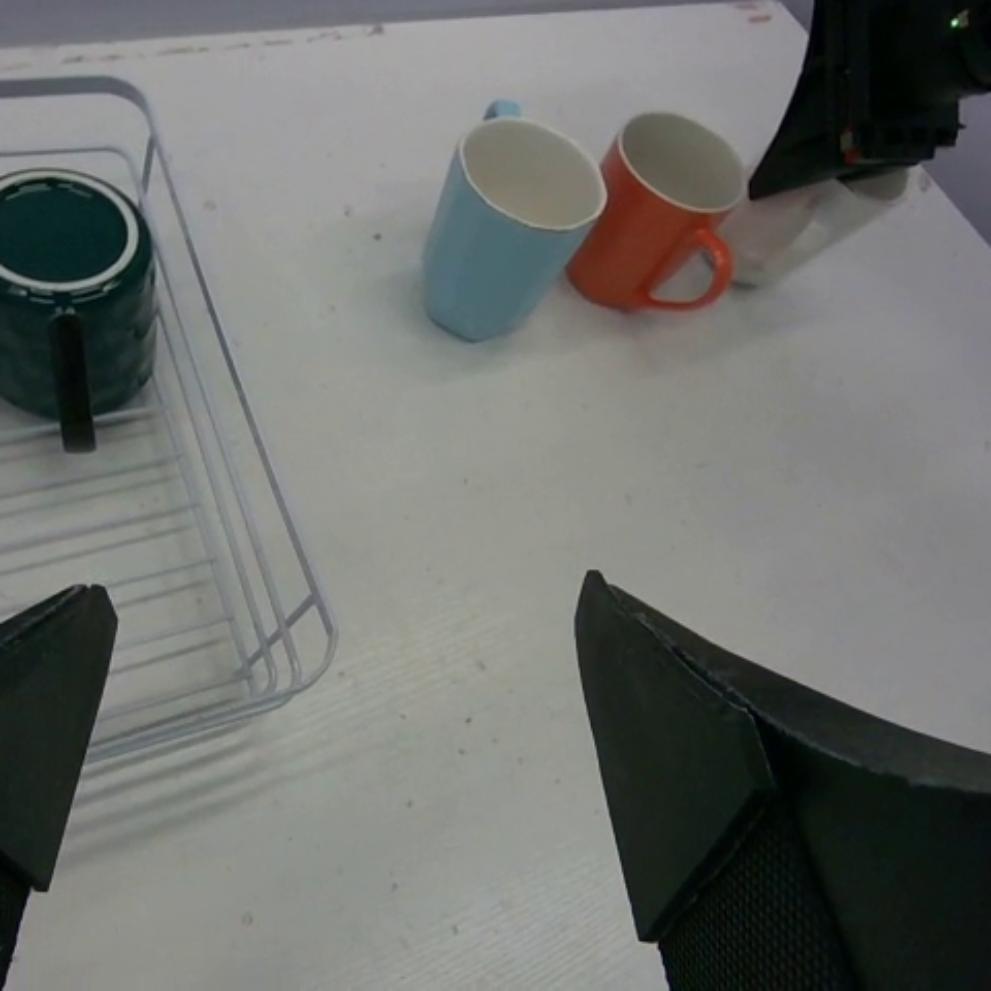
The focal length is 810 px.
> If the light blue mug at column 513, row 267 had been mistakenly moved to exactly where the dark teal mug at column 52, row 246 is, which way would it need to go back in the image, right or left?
right
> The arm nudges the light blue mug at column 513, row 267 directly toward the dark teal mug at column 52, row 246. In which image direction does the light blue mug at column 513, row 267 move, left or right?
left
